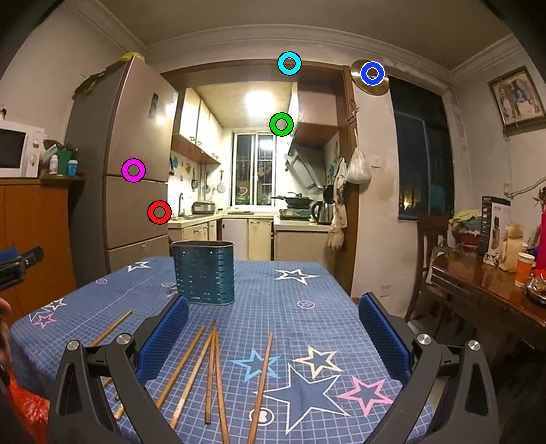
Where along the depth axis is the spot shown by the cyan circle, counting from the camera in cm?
around 123.7 cm
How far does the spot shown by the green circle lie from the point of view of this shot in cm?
around 321.2 cm
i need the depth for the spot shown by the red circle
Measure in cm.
around 119.2 cm
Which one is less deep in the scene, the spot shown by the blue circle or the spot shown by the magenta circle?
the spot shown by the magenta circle
